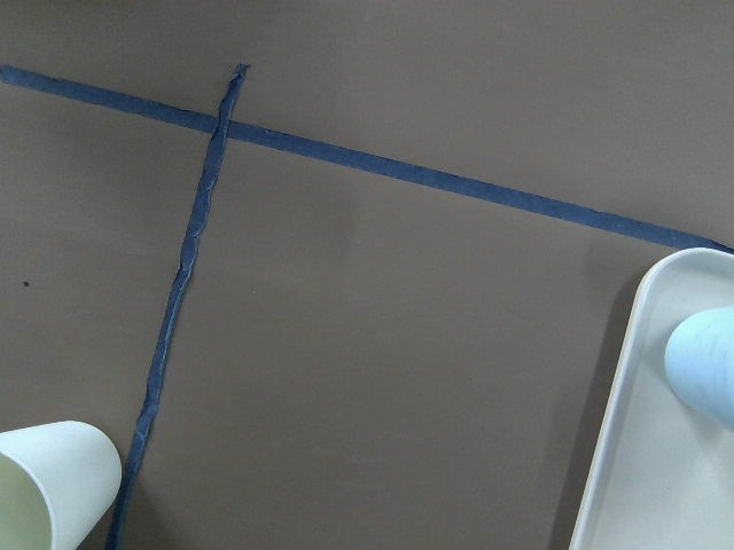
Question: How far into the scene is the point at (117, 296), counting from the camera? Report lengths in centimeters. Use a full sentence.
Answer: The camera is separated from the point at (117, 296) by 30.2 cm.

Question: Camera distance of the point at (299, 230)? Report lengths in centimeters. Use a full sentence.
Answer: The point at (299, 230) sits 30.2 cm from the camera.

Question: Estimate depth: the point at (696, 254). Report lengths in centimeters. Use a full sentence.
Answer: The depth of the point at (696, 254) is 29.3 cm.

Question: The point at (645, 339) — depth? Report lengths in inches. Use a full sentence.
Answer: Relative to the camera, the point at (645, 339) sits at a depth of 11.8 in.

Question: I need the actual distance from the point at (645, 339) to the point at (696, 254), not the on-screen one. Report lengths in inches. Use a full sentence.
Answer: The point at (645, 339) and the point at (696, 254) are 2.1 in apart.

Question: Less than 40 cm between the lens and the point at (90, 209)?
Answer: yes

